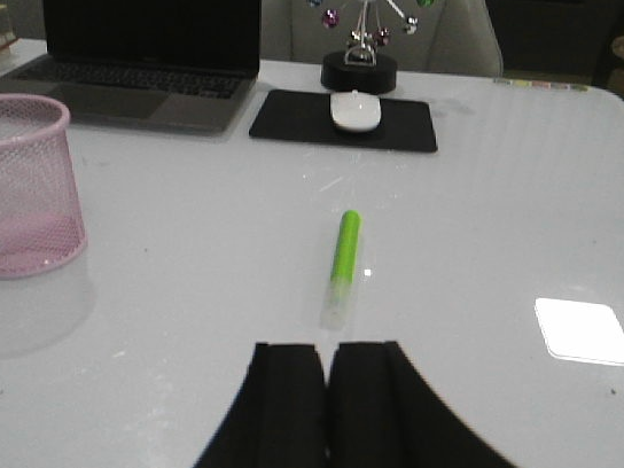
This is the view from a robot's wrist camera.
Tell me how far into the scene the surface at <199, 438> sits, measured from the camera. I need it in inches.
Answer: about 11.5 in
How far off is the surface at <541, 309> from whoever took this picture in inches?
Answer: about 15.5 in
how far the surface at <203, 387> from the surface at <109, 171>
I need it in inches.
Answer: about 11.4 in
